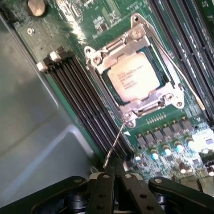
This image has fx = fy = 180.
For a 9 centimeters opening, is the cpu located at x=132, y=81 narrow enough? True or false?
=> True.
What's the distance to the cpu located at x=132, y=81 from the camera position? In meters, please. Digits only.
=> 0.177
